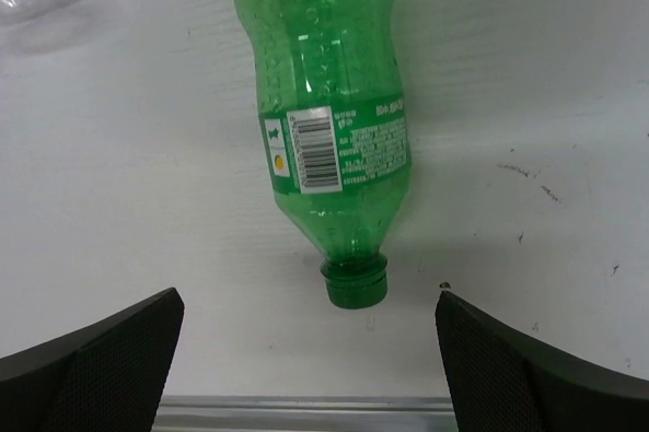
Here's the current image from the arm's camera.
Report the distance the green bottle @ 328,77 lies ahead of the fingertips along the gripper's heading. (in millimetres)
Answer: 64mm.
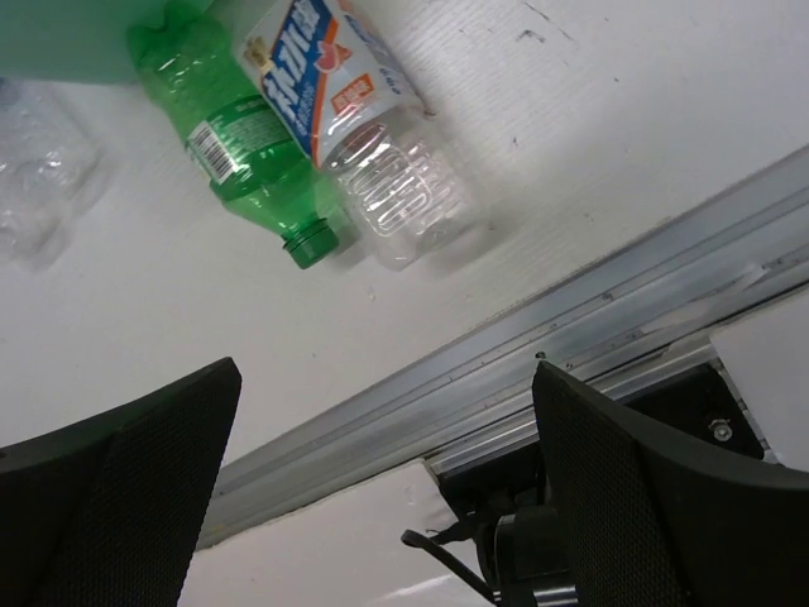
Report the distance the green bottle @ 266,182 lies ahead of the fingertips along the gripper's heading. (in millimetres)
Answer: 150mm.
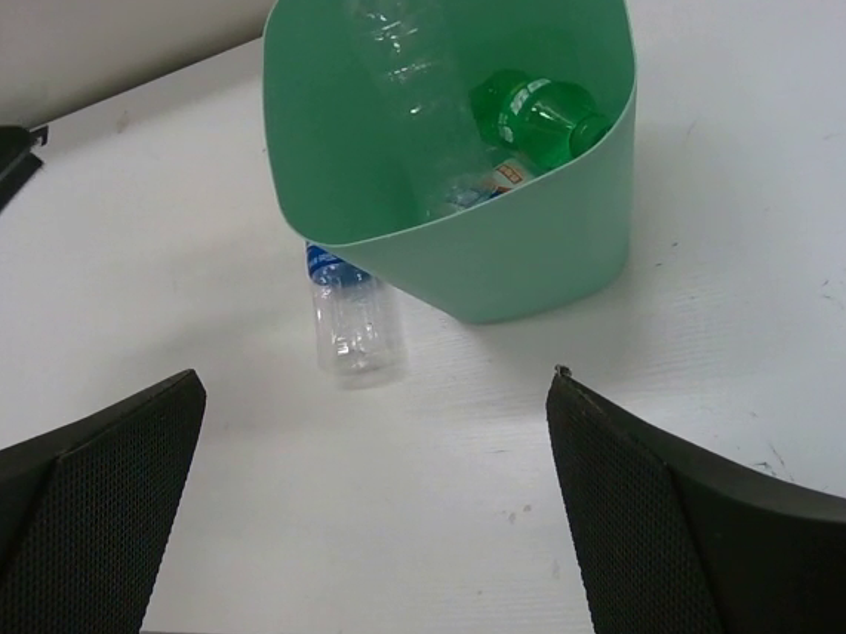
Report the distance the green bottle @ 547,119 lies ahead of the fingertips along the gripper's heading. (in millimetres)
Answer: 290mm.
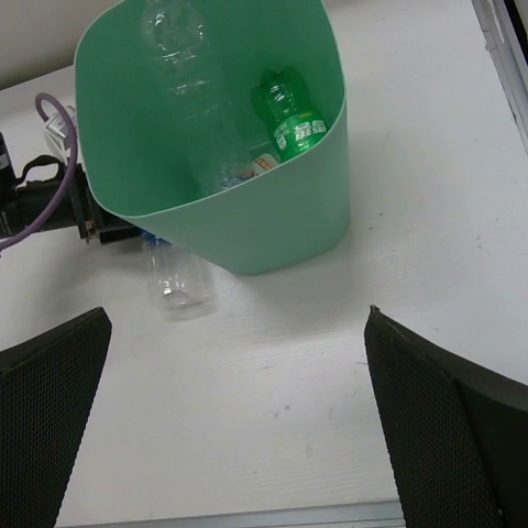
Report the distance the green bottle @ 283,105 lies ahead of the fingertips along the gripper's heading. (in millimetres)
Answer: 328mm.
